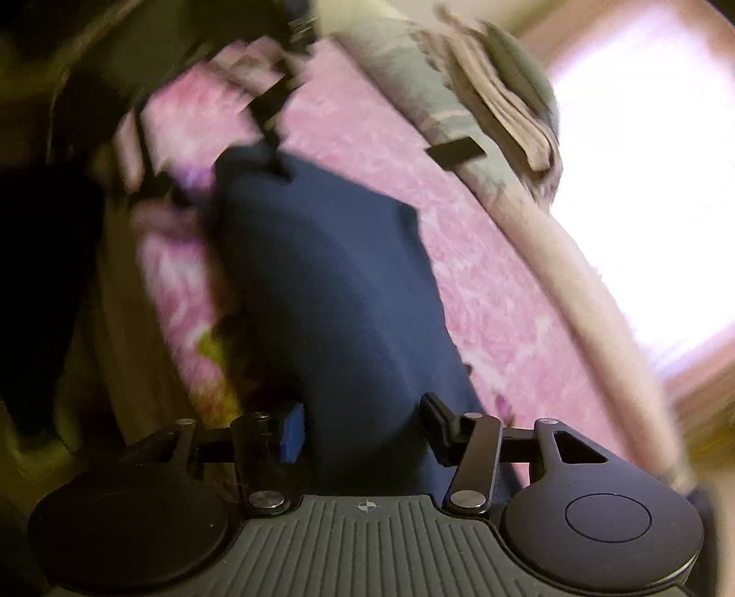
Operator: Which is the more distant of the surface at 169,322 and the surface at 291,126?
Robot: surface at 291,126
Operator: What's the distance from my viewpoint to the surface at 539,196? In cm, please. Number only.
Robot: 85.0
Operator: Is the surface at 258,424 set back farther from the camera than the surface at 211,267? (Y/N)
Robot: N
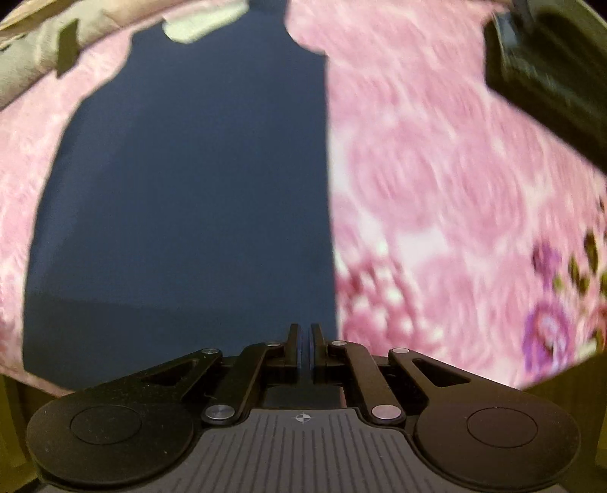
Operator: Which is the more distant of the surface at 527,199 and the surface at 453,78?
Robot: surface at 453,78
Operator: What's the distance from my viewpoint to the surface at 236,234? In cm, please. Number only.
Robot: 27.4
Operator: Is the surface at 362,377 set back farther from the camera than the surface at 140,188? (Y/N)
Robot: N
